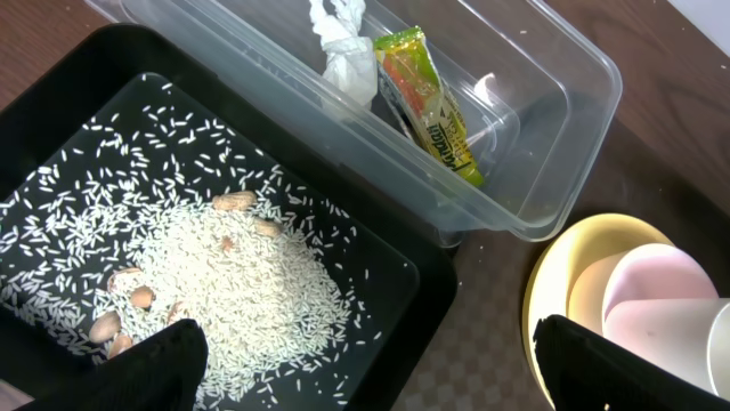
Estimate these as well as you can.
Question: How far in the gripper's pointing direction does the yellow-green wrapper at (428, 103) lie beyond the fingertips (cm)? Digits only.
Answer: 21.3

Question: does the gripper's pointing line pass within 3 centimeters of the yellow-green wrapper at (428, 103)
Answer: No.

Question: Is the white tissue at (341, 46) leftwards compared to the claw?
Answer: Yes.

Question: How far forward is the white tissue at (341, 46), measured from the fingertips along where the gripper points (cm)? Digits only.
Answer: 20.5

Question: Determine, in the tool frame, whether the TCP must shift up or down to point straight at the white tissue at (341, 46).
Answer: up

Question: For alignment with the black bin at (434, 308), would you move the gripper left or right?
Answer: right

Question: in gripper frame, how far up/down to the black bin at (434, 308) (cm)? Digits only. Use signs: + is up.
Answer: -10.7

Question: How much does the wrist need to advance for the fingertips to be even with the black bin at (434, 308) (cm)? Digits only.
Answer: 13.2

